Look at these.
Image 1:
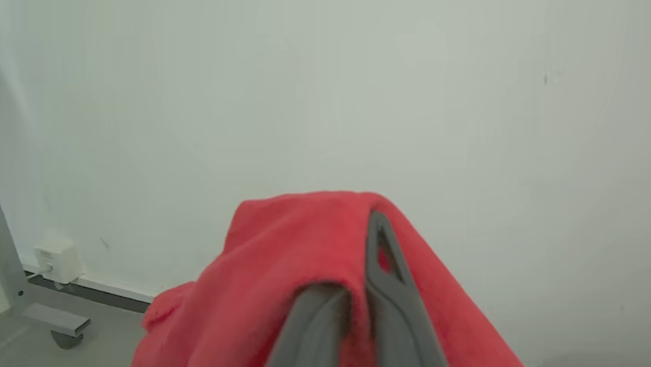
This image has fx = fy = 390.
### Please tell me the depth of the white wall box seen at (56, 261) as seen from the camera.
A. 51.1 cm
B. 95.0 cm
B

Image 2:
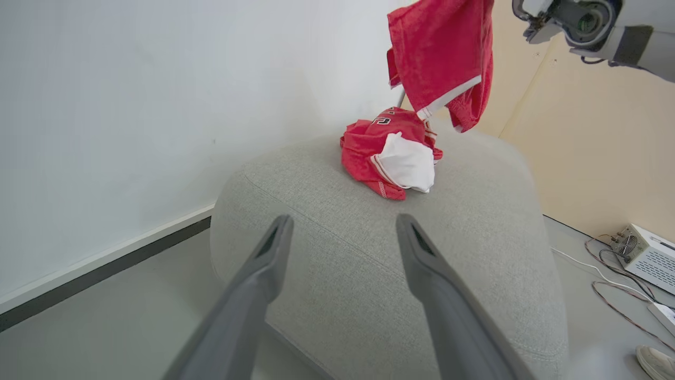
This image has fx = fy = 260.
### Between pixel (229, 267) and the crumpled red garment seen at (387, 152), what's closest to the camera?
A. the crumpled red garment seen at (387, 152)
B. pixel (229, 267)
A

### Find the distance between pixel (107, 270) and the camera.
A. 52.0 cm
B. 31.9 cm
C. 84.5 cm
A

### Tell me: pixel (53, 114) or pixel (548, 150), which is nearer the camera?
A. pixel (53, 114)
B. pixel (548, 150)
A

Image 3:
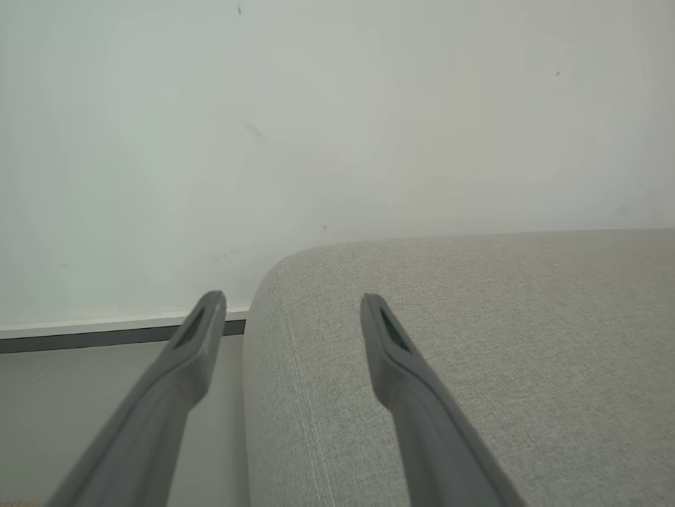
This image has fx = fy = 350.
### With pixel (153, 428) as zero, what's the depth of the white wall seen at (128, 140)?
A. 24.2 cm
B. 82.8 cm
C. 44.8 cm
C

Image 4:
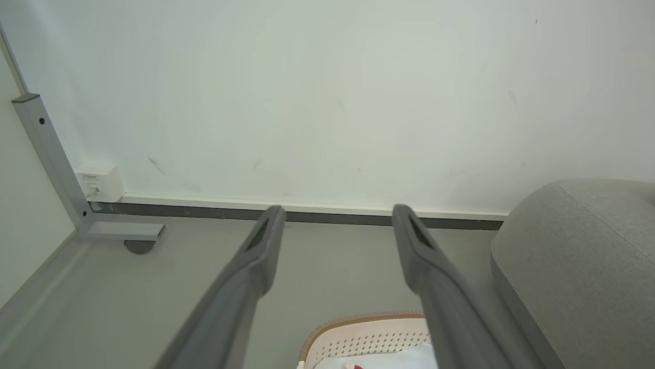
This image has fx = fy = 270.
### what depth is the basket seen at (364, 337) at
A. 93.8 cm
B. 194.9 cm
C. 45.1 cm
C

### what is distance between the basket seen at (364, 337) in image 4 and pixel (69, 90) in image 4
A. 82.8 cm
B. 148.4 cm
A

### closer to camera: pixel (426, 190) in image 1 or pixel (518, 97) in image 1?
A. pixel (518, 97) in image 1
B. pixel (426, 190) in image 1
A

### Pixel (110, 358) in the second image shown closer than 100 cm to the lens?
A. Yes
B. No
A

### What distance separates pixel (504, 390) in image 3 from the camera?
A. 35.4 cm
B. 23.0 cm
B

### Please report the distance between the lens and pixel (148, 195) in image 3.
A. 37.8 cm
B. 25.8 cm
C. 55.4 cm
C

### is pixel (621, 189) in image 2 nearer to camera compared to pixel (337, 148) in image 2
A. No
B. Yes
A

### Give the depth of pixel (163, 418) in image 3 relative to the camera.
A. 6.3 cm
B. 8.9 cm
A

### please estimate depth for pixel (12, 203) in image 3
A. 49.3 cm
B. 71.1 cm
A

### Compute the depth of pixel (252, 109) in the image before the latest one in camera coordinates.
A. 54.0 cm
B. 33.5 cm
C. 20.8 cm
A

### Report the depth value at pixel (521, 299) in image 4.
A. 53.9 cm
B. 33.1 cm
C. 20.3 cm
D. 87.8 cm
A

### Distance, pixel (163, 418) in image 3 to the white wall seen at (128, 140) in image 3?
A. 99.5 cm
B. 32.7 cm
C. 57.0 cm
C

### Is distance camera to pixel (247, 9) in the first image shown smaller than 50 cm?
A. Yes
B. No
B

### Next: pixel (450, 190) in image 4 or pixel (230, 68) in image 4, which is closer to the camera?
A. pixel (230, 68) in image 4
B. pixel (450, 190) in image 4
A

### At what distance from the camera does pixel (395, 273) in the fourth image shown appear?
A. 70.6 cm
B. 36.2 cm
A

